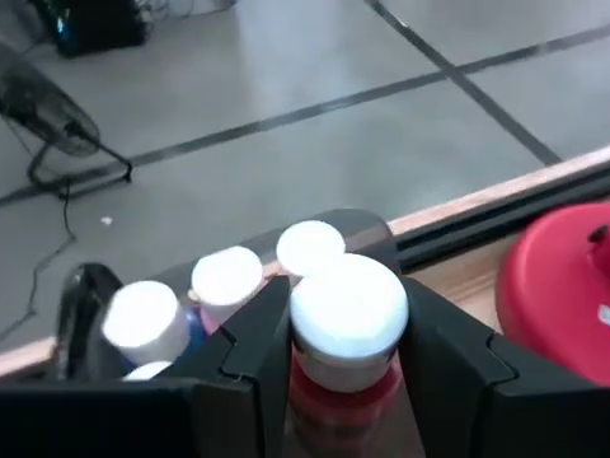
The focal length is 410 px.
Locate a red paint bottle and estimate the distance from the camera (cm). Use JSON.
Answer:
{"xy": [343, 333], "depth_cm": 8.8}

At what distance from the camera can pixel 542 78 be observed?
1.864 meters

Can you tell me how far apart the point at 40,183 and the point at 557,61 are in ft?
7.687

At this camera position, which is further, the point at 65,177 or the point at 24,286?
the point at 65,177

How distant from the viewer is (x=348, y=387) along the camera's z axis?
0.099 metres

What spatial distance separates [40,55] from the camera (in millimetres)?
2308

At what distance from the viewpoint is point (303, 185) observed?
1529mm

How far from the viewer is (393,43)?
7.027ft

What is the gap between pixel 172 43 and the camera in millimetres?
2296

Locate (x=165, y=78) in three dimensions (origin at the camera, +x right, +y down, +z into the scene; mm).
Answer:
(-699, -757, 2067)

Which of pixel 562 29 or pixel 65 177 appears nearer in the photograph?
pixel 65 177

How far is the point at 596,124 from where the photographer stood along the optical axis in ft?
5.380

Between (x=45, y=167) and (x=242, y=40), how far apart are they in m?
1.221

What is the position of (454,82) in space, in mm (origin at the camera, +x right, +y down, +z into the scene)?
(685, -674, 1888)

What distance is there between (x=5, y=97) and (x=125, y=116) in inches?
24.00

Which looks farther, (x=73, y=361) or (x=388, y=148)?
(x=388, y=148)

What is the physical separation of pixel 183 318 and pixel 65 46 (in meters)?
2.620

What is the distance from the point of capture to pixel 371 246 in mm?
188
